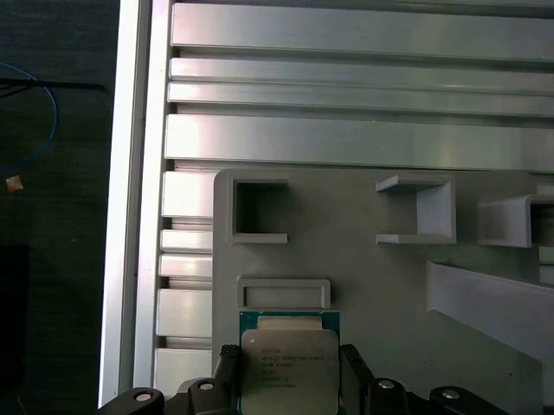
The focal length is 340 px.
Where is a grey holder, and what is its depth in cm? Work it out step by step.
Pixel: (520, 222)
Opposite edges: (516, 197), (516, 246)
Span in the image = 246 - 197 = 49 px
True span ~ 2.8 cm
Distance from the camera = focal length * true span / span in the image = 340 * 2.8 / 49 = 19.4 cm
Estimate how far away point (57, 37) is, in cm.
110.4
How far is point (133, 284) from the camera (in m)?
0.23
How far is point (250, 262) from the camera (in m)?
0.22
